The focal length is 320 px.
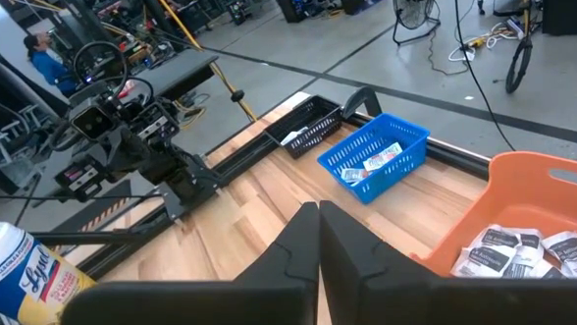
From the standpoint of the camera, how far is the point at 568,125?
146.8 cm

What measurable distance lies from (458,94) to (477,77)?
8.15 inches

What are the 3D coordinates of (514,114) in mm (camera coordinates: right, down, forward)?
(1194, -254, 1657)

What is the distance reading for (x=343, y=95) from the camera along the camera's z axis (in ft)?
8.721

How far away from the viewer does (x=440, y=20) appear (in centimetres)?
292.3

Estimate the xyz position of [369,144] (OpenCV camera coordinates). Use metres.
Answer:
(0.147, -0.032, 0.577)

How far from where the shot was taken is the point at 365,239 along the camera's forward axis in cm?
7.5

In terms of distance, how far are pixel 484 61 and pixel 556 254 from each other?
7.376ft

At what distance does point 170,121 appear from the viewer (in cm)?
49.1

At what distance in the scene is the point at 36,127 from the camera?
15.244 feet

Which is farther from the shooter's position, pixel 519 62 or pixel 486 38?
pixel 486 38

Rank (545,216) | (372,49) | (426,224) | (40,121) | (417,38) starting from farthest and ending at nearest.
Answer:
(40,121) → (372,49) → (417,38) → (426,224) → (545,216)

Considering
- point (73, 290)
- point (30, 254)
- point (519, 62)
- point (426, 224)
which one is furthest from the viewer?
point (519, 62)

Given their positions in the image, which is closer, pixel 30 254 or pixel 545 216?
pixel 545 216

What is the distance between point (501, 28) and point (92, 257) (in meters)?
2.855

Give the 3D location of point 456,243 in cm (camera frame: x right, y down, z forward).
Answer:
(19.1, 9.2, 35.8)

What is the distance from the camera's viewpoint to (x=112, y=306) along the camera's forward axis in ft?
0.115

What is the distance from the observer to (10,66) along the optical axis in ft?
14.694

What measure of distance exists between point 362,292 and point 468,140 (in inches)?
73.19

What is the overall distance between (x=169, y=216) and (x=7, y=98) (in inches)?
217.32

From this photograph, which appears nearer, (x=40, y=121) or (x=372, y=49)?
(x=372, y=49)

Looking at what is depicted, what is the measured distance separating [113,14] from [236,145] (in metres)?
3.542

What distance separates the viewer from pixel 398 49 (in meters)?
2.846
